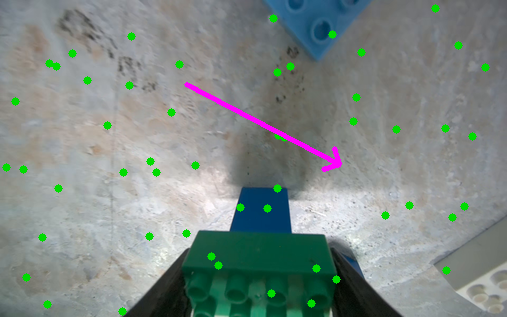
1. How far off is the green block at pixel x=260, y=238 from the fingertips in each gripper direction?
right 0.1 cm, up 2.3 cm, back 0.8 cm
